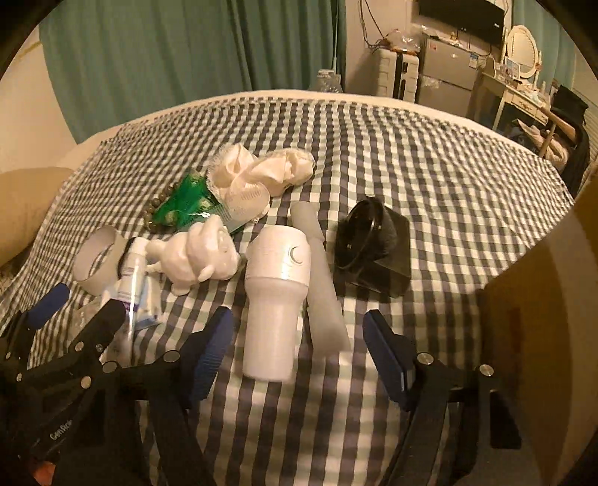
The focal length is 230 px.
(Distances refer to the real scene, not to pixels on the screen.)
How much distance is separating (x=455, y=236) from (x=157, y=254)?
0.865ft

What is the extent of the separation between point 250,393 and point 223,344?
0.064 metres

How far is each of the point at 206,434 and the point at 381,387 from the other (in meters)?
0.127

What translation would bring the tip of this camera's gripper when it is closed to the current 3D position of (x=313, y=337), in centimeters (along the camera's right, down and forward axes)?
(0.9, 2.2, 1.9)

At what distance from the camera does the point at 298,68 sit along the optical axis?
148.2cm

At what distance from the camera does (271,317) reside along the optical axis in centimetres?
13.1

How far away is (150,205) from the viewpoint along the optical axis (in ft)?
0.776

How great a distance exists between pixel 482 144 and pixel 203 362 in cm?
44.2

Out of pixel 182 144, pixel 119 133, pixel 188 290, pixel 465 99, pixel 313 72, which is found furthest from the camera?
pixel 313 72

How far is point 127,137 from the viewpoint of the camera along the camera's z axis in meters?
0.384

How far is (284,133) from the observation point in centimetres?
28.7

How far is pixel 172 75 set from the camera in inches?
34.01

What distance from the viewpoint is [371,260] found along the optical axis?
14.4 centimetres

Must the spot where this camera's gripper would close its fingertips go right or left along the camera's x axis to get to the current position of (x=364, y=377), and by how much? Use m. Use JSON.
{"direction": "right", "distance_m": 0.043}

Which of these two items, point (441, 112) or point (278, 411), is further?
point (441, 112)

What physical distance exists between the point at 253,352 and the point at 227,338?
2.8cm

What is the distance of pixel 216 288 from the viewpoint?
0.581 ft

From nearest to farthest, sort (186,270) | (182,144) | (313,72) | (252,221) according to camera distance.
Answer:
(186,270) < (252,221) < (182,144) < (313,72)

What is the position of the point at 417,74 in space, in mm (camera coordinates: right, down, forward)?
(744, -1111, 987)

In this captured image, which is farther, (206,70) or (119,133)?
(206,70)

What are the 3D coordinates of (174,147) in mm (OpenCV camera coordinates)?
(-203, -168, 310)

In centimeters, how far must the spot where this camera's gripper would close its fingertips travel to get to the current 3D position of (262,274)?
3.3

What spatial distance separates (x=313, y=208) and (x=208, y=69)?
1728mm

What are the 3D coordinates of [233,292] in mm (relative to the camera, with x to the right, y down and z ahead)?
(-51, 32, 173)

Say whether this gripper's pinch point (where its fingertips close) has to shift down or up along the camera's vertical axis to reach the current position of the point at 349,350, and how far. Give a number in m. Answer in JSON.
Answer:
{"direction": "down", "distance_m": 0.031}

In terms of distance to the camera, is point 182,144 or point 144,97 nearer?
point 182,144

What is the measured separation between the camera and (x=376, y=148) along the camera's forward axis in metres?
0.251
